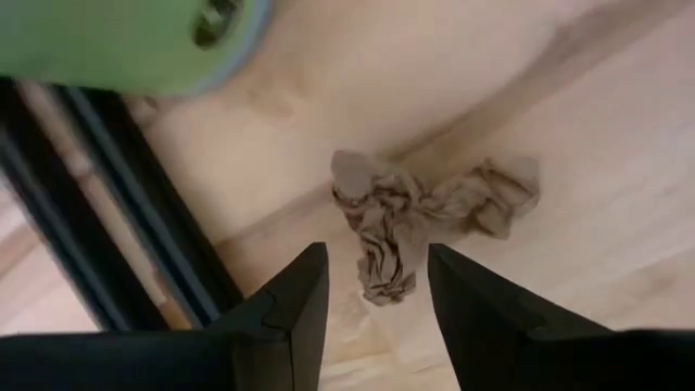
Q1. how far away is the crumpled brown paper wad at x=418, y=218 from the camera in this shot
Round it.
A1. 14 centimeters

Q2. Camera view: the crumpled brown paper wad at x=418, y=218 left or right of the gripper?
A2. right

